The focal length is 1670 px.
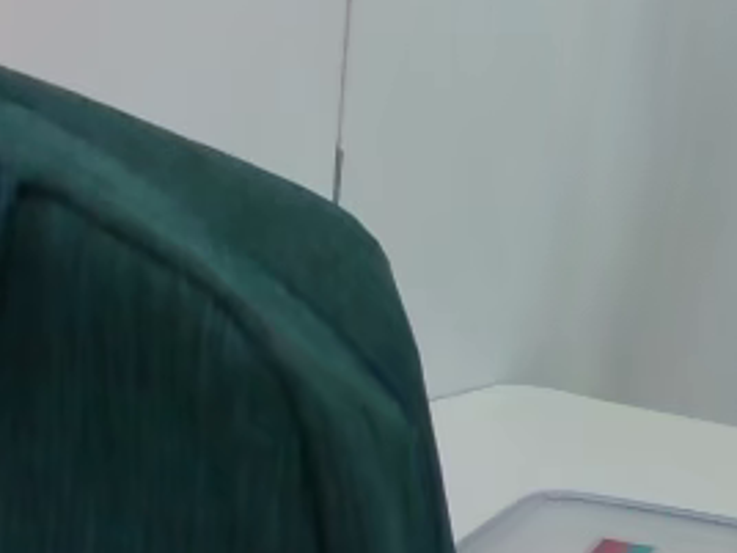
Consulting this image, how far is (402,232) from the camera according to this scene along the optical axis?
2.921 feet

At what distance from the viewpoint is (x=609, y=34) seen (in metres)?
1.035

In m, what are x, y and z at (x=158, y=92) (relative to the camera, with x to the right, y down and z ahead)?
(-0.088, -0.078, 0.721)

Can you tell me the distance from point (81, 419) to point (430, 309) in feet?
2.363

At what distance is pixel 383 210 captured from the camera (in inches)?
34.34

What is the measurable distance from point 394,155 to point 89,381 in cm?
66.8

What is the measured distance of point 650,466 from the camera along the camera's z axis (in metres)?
0.840

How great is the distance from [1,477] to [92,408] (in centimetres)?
1.3

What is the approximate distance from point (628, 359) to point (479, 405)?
233 millimetres

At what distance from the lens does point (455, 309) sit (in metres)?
0.948

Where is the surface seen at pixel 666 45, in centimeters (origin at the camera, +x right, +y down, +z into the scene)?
(19.7, -15.4, 110.0)

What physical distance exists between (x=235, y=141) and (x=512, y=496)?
0.205 metres

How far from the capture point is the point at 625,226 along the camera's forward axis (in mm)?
1097

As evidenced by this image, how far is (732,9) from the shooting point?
46.21 inches

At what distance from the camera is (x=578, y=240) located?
105.2 centimetres

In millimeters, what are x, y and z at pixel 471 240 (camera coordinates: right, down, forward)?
(58, -20, 949)

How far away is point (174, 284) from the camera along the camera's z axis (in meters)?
0.207

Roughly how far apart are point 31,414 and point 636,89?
0.906 m
